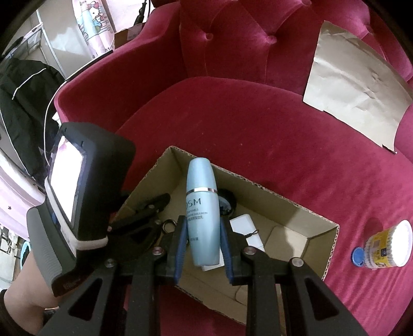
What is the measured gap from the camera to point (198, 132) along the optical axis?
28.9 cm

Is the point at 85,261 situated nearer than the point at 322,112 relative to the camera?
Yes

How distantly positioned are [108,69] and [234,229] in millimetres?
425

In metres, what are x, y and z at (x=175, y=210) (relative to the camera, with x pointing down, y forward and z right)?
(0.044, 0.217, -0.040)

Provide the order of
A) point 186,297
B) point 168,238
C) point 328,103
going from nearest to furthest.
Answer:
point 168,238, point 186,297, point 328,103

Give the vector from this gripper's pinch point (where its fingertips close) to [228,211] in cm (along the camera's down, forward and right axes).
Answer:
(0.0, 4.3, 2.7)

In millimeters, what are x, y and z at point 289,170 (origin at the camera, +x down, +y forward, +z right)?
(-13, 218, 131)

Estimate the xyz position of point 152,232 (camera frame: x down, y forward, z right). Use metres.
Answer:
(0.050, 0.140, -0.048)

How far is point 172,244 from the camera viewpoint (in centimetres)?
8.4

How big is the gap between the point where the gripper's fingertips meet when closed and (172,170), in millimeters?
104

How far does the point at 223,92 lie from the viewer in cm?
34.9

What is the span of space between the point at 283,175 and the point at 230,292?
177 millimetres

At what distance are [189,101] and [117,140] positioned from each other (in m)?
0.324

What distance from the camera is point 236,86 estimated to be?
35.8 cm

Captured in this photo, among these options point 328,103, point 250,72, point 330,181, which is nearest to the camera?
point 330,181

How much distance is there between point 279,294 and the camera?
5.43 inches

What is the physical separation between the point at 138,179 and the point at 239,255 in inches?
8.95

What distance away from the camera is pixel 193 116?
0.316 metres

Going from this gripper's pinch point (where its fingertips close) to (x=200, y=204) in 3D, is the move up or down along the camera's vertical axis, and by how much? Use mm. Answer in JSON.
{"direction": "up", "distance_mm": 18}

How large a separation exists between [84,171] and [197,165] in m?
0.081

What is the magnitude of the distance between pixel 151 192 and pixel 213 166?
87mm

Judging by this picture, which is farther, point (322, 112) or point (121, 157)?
point (322, 112)

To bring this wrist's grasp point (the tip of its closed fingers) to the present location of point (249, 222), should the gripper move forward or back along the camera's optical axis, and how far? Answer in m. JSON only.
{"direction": "forward", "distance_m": 0.038}

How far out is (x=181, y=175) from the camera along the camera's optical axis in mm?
233

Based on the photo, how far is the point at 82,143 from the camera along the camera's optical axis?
69 mm

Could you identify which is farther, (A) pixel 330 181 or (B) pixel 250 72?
(B) pixel 250 72

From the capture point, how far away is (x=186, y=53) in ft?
1.315
